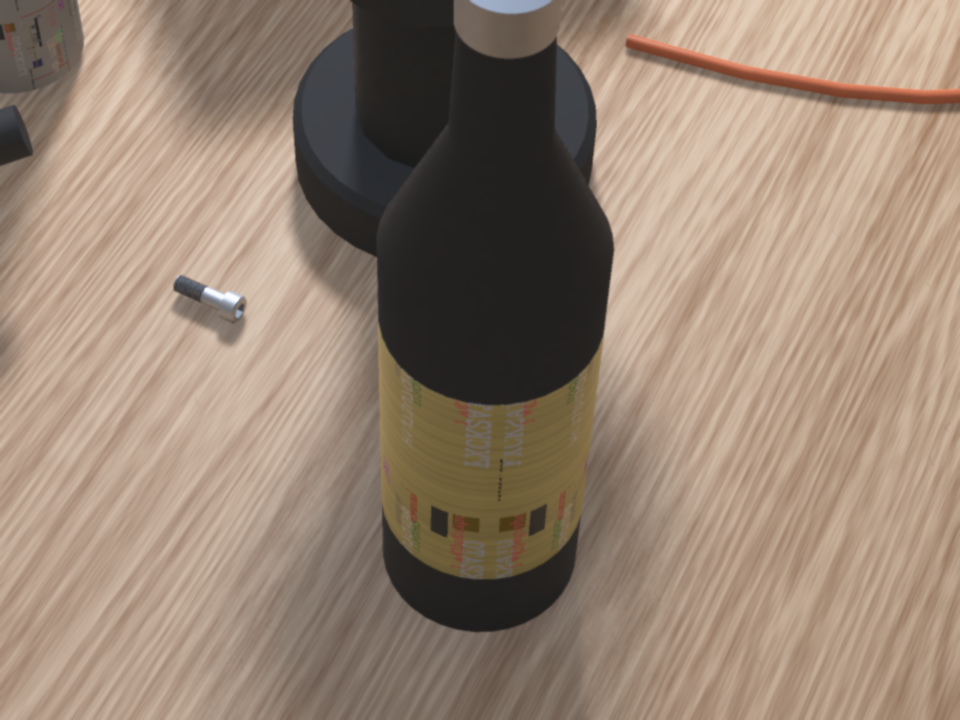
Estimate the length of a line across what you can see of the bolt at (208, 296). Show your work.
True size ≈ 3.2 cm
Edge pixels: (174, 281), (243, 312)
Size in pixels = √((243 − 174)² + (312 − 281)²) = 76 px
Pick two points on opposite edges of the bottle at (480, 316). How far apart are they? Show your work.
True size ≈ 7.3 cm
Edge pixels: (378, 316), (605, 316)
Size in pixels = 605 − 378 = 227 px
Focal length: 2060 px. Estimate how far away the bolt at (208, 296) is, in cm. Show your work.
Distance from the camera = focal length × true size / size in pixels = 2060 × 3.2 / 76 = 86.7 cm
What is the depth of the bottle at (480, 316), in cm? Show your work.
Distance from the camera = focal length × true size / size in pixels = 2060 × 7.3 / 227 = 66.2 cm
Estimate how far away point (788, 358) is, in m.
0.866
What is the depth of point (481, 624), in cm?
78.0
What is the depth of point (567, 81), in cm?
90.9
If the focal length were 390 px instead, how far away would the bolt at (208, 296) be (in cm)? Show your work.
Distance from the camera = focal length × true size / size in pixels = 390 × 3.2 / 76 = 16.4 cm
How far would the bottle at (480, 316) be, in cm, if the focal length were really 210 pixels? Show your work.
Distance from the camera = focal length × true size / size in pixels = 210 × 7.3 / 227 = 6.8 cm
